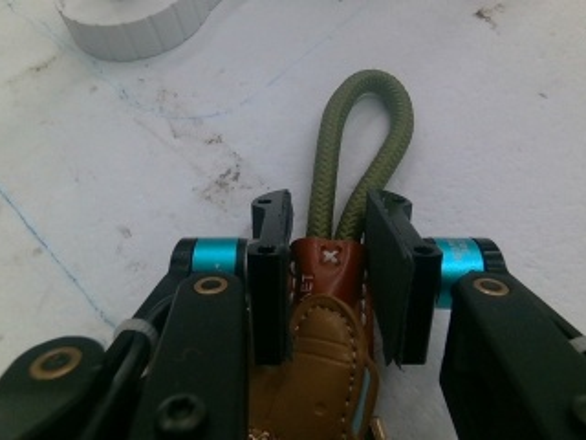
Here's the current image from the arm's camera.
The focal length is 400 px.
depth of the key strap seen at (326,270)
In centimetres, please. Answer in JSON. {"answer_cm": 9.2}
What's the depth of the spot at pixel (326,314) in this frame? In centimetres, please. Answer in JSON. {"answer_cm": 8.6}
Camera distance of the spot at pixel (140,107)? In centimetres, please. Answer in JSON. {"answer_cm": 14.5}
the depth at the spot at pixel (508,233)? In centimetres, please. Answer in JSON. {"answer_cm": 11.3}
Distance of the spot at pixel (423,110) from the lens? In centimetres, please. Answer in JSON. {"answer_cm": 13.5}
distance from camera to the spot at pixel (337,362)? In centimetres, please. Answer in JSON. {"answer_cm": 8.2}
Could you estimate how far the spot at pixel (35,263) is from the camera? In centimetres, please. Answer in JSON. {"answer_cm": 11.9}
